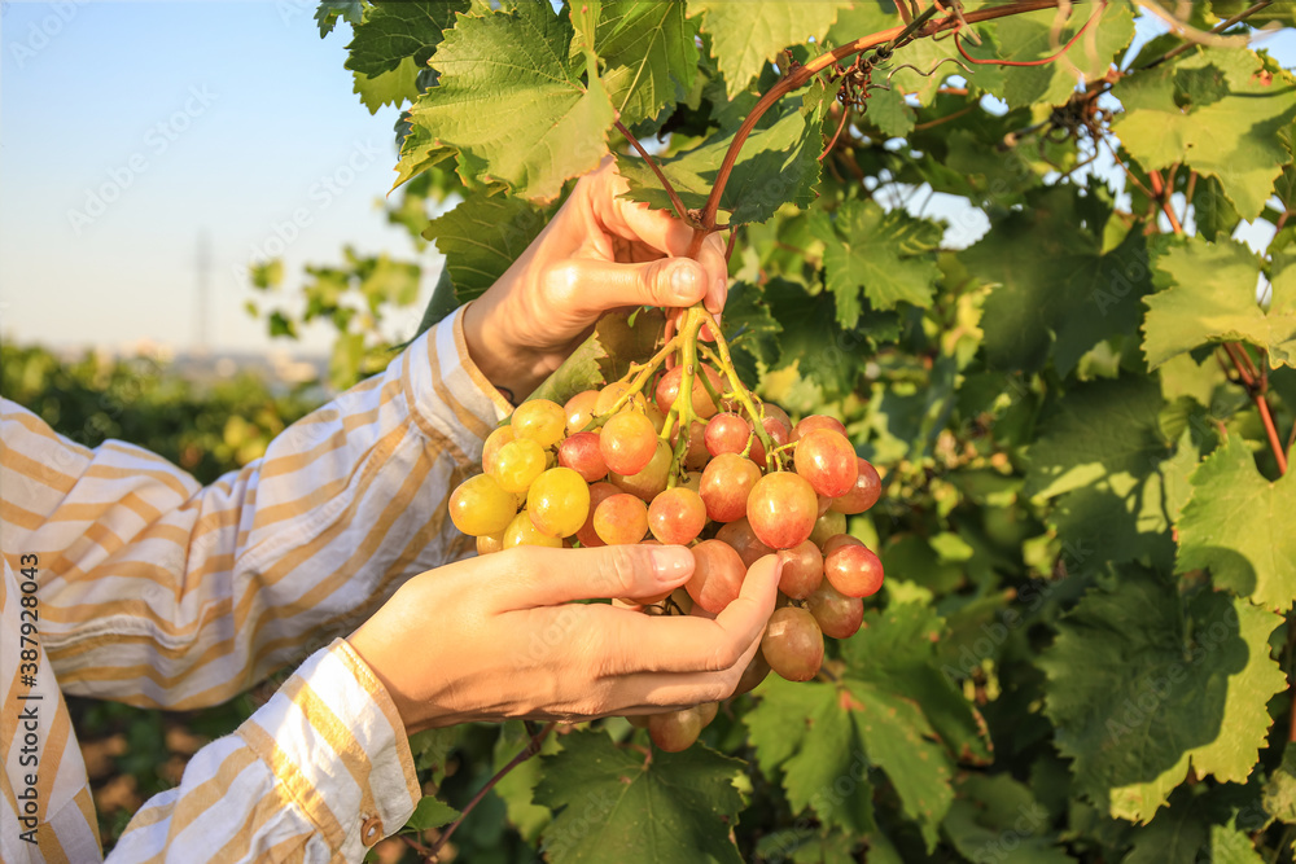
Question: How far away does the bunch of grapes sit from the point where this was shot? Reply in plain English.
Answer: Approximately 0.364m.

Question: Between the spot at (1248, 716) and the spot at (305, 689), what's closest to the camera? Reply in plain English.
Answer: Going with the spot at (305, 689).

Question: For this image, determine the depth of the spot at (345, 678). Reply in plain English.
Answer: That's 0.384m.

Question: Could you work out the distance between the spot at (1248, 716) and the bunch of grapes at (691, 499)? Reply in plain English.
Answer: Looks like 0.311m.

Question: Find the depth of the spot at (541, 40). Reply in plain English.
Answer: It's 0.388m away.

Question: distance from the spot at (541, 40) to the spot at (305, 689)? Reply in plain English.
Answer: Around 0.238m.

